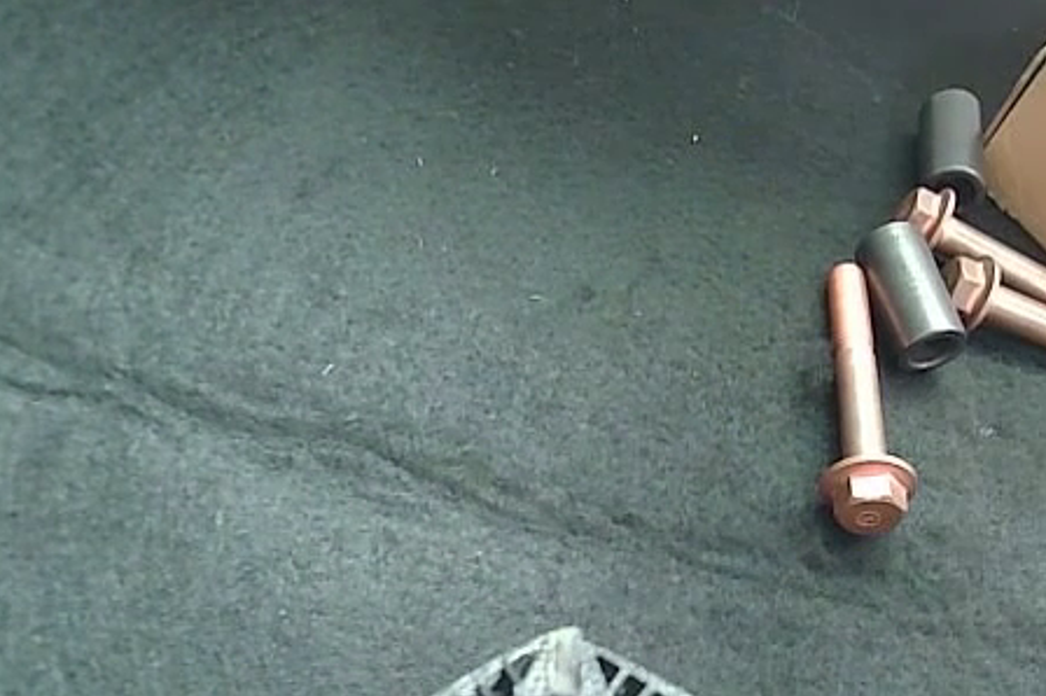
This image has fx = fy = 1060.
<question>Actual length of the open-ended black sleeve at pixel (916, 297), please.</question>
<answer>Estimated 1.5 in.</answer>
<question>What gripper opening do I need for the open-ended black sleeve at pixel (916, 297)?</question>
<answer>Maybe 0.6 in.</answer>
<question>How far would I have to move to get from the black cloth table cover at pixel (290, 234) to the lone copper hex-head bolt at pixel (853, 409) in a straight line?</question>
<answer>~5.0 in</answer>
<question>Range to the black cloth table cover at pixel (290, 234)?</question>
<answer>Roughly 8.8 in from the viewpoint.</answer>
